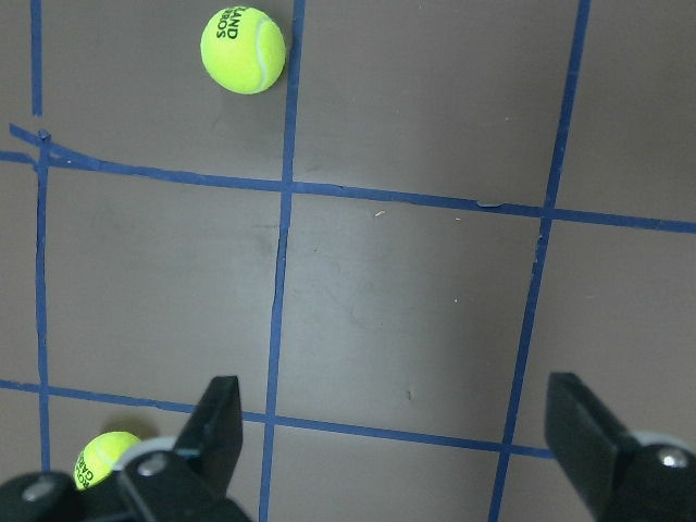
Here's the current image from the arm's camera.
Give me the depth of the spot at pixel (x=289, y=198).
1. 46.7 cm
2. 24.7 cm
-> 1. 46.7 cm
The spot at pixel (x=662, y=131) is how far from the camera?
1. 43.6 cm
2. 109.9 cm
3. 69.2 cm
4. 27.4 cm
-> 1. 43.6 cm
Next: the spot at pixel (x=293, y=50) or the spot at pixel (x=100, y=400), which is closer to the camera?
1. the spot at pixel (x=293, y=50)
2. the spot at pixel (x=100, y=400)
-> 1. the spot at pixel (x=293, y=50)
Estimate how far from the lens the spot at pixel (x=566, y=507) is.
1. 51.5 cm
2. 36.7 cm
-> 1. 51.5 cm
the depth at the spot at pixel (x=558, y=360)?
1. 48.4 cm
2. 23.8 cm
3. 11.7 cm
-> 1. 48.4 cm
